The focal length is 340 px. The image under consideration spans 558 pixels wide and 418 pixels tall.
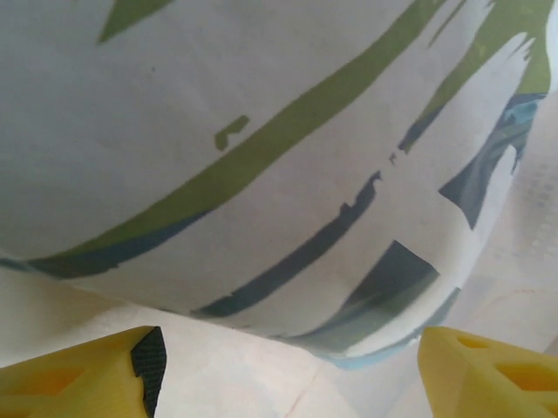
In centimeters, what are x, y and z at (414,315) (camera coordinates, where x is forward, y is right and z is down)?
(11.0, 4.4, 3.5)

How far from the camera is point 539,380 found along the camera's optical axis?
0.06 m

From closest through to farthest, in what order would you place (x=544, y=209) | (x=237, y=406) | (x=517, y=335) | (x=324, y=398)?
(x=237, y=406)
(x=324, y=398)
(x=544, y=209)
(x=517, y=335)

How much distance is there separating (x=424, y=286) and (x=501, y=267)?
0.683 feet

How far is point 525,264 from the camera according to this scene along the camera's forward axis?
0.30 metres

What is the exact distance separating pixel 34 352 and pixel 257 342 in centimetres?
7.8

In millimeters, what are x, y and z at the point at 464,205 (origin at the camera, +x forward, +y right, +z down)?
(104, 56, -1)

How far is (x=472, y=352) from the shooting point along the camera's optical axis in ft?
0.23

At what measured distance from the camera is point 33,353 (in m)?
0.09

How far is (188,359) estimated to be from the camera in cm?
12.4

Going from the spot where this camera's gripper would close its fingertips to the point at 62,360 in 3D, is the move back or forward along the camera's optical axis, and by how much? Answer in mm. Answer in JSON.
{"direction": "back", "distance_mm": 24}

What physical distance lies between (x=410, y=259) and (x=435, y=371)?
0.03m

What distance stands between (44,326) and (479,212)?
13.4cm

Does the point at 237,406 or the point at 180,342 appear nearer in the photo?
the point at 180,342

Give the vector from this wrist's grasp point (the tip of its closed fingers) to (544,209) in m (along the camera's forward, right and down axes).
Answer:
(0.173, 0.207, -0.034)

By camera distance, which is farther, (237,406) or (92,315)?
(237,406)

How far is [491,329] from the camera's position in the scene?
31.9cm

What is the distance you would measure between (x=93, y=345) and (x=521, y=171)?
0.24m

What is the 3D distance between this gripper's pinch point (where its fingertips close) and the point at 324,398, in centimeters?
12.7

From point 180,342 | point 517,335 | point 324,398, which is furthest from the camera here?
point 517,335

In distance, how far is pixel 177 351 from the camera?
9.1 centimetres

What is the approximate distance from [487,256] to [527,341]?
0.922ft

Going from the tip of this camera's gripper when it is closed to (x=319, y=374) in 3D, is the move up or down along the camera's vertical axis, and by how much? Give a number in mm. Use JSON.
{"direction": "down", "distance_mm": 52}

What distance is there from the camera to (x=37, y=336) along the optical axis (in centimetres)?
9.0

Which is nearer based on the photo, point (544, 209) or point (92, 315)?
point (92, 315)

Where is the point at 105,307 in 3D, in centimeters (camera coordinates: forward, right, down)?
(9.8, -5.0, 2.9)

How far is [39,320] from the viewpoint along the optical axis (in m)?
0.09
